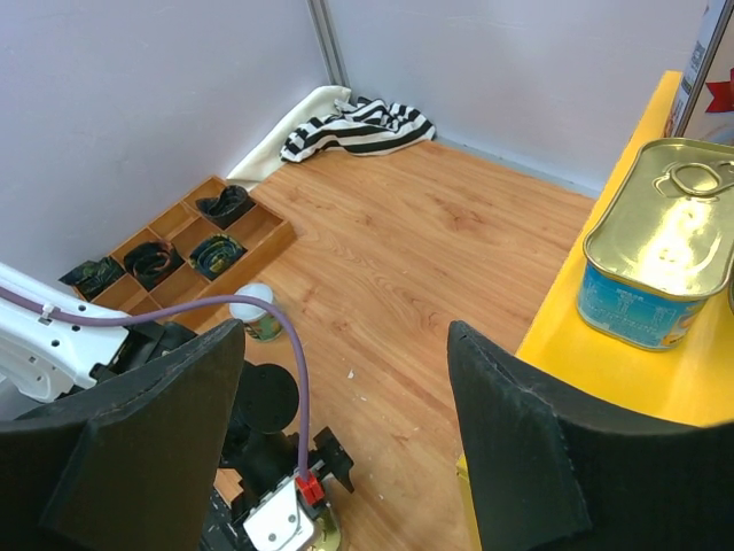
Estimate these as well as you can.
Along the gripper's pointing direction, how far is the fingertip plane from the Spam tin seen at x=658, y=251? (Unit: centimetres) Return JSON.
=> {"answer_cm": 4.9}
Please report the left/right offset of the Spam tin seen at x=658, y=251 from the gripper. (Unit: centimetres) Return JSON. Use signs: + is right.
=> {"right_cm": 13.4}
